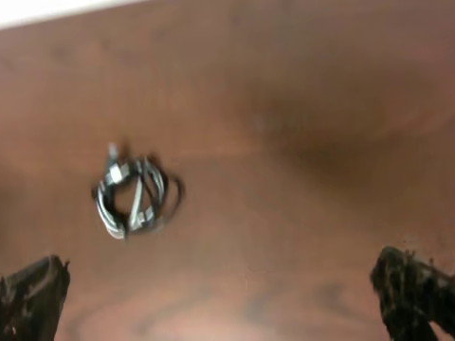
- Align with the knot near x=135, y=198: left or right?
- left
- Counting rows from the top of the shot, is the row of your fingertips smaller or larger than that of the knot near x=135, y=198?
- larger
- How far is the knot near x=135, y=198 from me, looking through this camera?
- approx. 17.6 inches
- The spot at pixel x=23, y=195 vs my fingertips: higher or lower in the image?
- higher
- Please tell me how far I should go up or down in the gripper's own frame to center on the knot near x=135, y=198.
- 6.0 inches down
